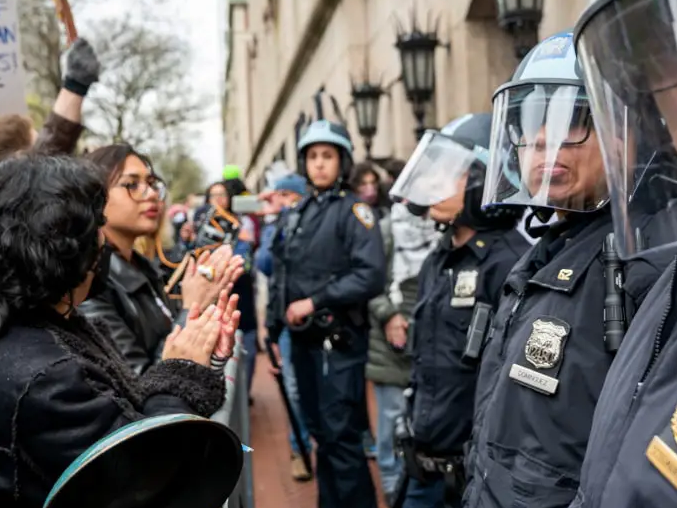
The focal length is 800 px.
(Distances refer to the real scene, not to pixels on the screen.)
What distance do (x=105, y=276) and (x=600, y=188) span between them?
1.58 m

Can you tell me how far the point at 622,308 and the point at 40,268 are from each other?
1378 millimetres

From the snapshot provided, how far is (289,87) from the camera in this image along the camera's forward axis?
21.8m

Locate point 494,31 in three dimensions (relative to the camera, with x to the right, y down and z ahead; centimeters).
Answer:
(150, -216, 787)

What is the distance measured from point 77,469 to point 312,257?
11.3 ft

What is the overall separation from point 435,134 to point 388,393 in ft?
6.60

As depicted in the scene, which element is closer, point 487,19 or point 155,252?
point 155,252

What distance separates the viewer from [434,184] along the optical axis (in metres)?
3.37

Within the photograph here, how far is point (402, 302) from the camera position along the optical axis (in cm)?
479

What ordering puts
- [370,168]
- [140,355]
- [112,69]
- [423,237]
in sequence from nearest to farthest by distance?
[140,355] < [423,237] < [370,168] < [112,69]

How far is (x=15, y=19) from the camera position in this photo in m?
4.37

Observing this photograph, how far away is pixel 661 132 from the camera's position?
120cm

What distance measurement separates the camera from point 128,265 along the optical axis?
10.4 ft

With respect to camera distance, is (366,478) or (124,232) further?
(366,478)

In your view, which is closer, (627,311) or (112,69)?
(627,311)

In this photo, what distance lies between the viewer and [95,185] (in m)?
2.13

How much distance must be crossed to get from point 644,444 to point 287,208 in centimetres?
538

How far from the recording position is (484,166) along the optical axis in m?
3.25

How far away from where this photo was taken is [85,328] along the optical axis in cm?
218

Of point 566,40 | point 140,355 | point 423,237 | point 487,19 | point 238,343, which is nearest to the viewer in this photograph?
point 566,40

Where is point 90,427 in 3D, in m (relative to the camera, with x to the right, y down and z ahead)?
(-0.56, 0.39, 1.77)

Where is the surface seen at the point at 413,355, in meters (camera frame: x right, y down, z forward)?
(0.31, 0.43, 3.42)

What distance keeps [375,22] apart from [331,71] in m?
2.80
